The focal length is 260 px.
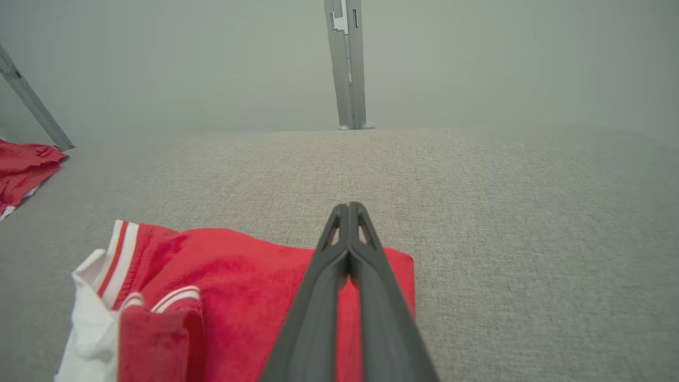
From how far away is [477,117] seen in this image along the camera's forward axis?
661mm

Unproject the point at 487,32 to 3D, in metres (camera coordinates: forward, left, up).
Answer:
(0.544, -0.317, 0.336)

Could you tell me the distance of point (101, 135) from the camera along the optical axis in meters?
0.862

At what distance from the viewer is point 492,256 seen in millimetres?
191

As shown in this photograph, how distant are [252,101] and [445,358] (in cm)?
73.1

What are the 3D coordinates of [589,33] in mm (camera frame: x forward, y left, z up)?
(514, -522, 327)

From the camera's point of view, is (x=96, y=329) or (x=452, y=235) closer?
(x=96, y=329)

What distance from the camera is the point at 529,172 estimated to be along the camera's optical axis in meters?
0.267

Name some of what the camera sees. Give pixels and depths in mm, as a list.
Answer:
- pale wall (185,64): 681 mm
- grey upright post (347,68): 637 mm

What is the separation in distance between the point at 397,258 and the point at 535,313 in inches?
3.53

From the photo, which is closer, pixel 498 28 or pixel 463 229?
pixel 463 229

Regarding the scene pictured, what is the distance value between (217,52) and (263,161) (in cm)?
48.9

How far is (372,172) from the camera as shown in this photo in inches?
11.42

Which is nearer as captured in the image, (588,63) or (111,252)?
(111,252)

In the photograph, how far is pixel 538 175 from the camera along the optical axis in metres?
0.263

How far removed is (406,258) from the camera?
179mm

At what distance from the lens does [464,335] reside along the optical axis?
0.503 ft

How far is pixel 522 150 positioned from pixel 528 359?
24.4 centimetres
